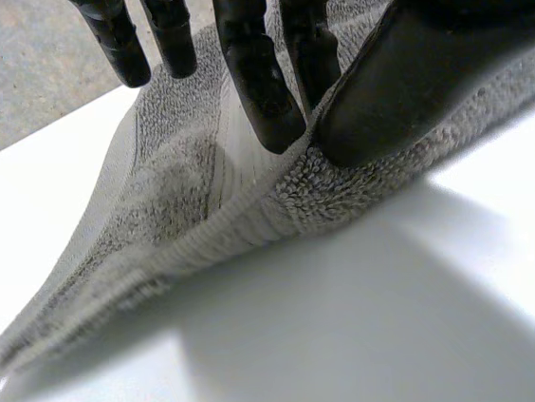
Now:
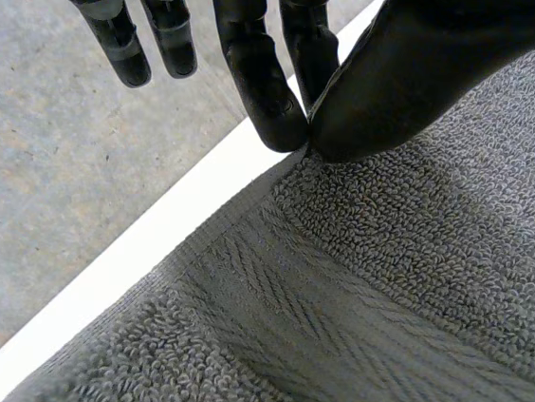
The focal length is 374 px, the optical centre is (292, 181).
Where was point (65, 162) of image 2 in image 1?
[55, 9]
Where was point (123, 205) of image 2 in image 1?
[106, 69]
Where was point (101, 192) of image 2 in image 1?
[86, 49]
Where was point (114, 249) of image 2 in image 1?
[87, 107]
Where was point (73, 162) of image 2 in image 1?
[63, 10]
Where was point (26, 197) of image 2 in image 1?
[10, 31]
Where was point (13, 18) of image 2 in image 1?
out of view
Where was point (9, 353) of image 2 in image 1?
out of view
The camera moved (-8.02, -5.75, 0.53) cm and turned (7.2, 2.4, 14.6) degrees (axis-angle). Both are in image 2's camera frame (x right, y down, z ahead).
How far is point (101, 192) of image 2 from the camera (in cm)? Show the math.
In image 1: (86, 49)
Lens distortion: small
With the camera's turn undone = (86, 49) rotated by (-7.2, -2.4, -14.6) degrees = (50, 154)
Shift in x = 50 - 101 = -51 px
Pixels from centre = 50 - 292 = -242 px
Depth = (focal length × move right - pixels from centre × move ahead) / shift = (374 × (-8.02) - (-242) × 0.53) / (-51) = (-2999.48 - (-128.26)) / (-51) = -2871.22 / (-51) = 56.3 cm
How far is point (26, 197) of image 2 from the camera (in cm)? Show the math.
In image 1: (10, 31)
Lens distortion: small
With the camera's turn undone = (10, 31) rotated by (-7.2, -2.4, -14.6) degrees = (-30, 155)
Shift in x = -30 - 26 = -56 px
Pixels from centre = -30 - 292 = -322 px
Depth = (focal length × move right - pixels from centre × move ahead) / shift = (374 × (-8.02) - (-322) × 0.53) / (-56) = (-2999.48 - (-170.66)) / (-56) = -2828.82 / (-56) = 50.5 cm
